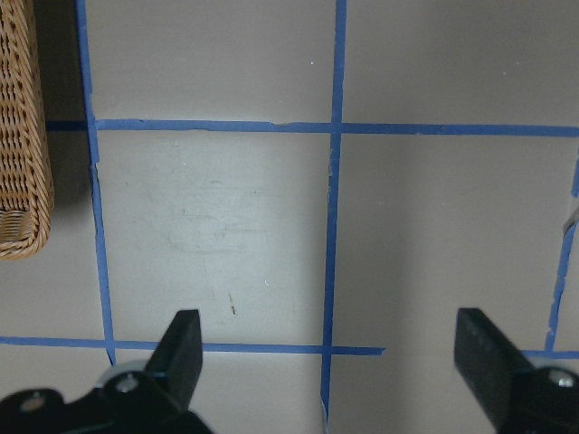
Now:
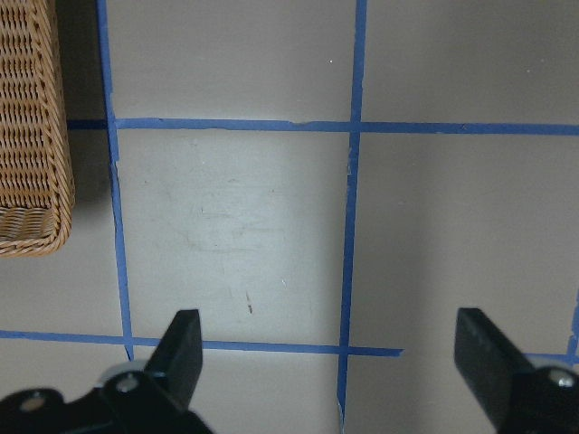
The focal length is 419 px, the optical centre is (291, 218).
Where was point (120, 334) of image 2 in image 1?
[102, 337]
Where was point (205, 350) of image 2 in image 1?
hidden
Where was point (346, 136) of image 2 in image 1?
[327, 138]
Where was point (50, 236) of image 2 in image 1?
[28, 239]
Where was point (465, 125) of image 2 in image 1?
[443, 126]
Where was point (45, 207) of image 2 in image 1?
[24, 209]
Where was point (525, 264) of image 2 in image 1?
[503, 262]
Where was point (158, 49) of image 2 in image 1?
[138, 50]
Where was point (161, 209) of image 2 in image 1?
[142, 210]
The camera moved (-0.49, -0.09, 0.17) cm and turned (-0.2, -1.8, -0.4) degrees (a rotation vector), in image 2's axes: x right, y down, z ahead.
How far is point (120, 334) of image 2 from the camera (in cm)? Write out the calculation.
Match in image 1: (102, 337)
Lens distortion: small
With the camera's turn undone = (102, 337) rotated by (0.2, 1.8, 0.4) degrees = (117, 333)
Disparity in x = 117 - 120 = -3 px, too small to triangulate
Depth ≈ 46.9 cm
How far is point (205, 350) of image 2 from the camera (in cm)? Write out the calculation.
Match in image 1: hidden, so can't triangulate
Depth ≈ 46.9 cm
